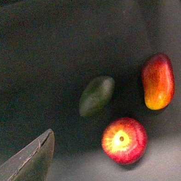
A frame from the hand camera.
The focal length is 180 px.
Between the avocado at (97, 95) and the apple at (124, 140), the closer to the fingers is the apple.
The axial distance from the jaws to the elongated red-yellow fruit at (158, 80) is 24.5 cm.
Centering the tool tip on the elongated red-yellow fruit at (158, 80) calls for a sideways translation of 7.5 cm to the right.
